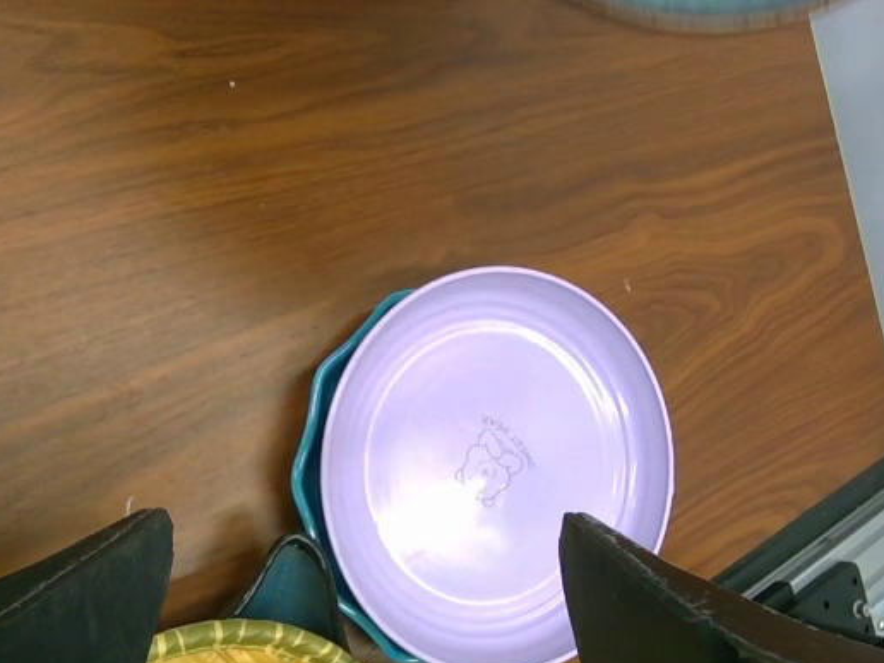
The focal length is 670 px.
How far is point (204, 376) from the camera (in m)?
0.299
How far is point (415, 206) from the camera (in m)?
0.354
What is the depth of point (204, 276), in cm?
30.1
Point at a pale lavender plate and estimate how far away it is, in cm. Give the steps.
Position in the image: (499, 406)
Opposite edges: (373, 619), (613, 315)
Apparent size = √((613 - 373)² + (619 - 315)²) = 387 px
Real size ≈ 19.5 cm
Depth = focal length · real size / apparent size = 670 · 19.5 / 387 = 33.8 cm
